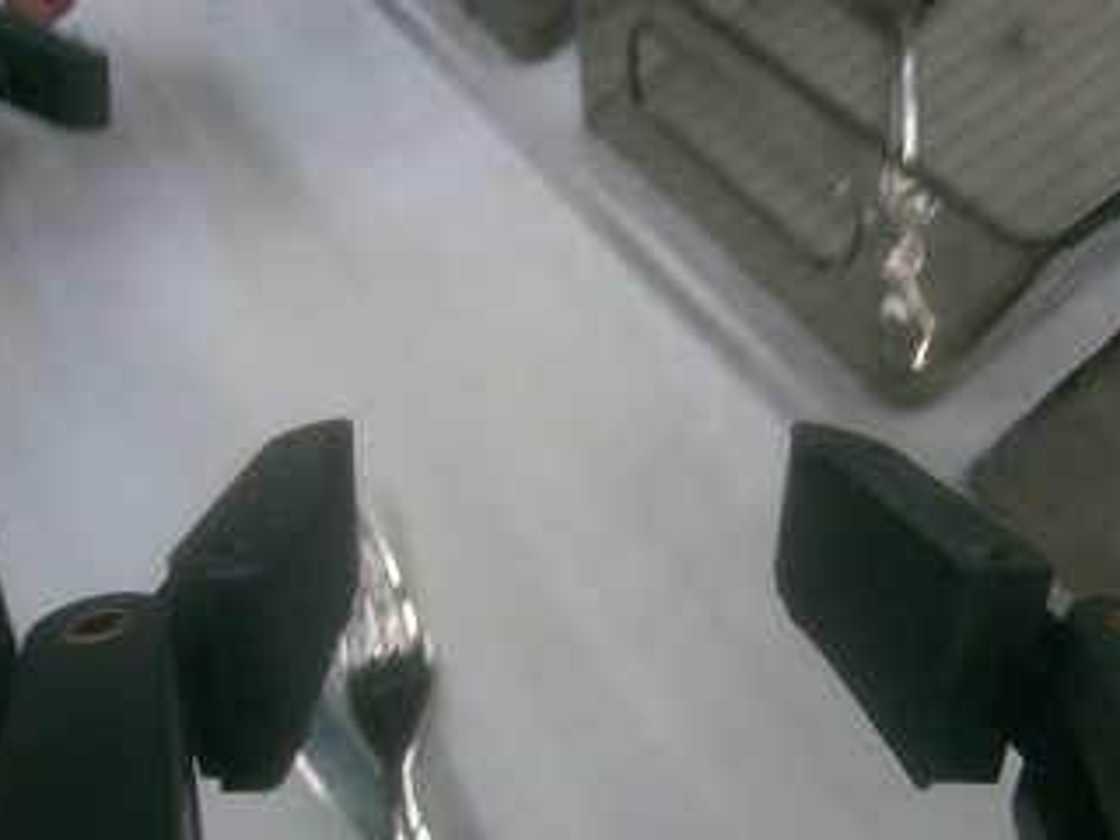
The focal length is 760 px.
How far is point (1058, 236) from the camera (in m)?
0.141
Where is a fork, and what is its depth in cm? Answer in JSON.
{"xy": [390, 642], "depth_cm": 20.2}
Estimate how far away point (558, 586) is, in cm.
20.4
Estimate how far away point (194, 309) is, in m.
0.260
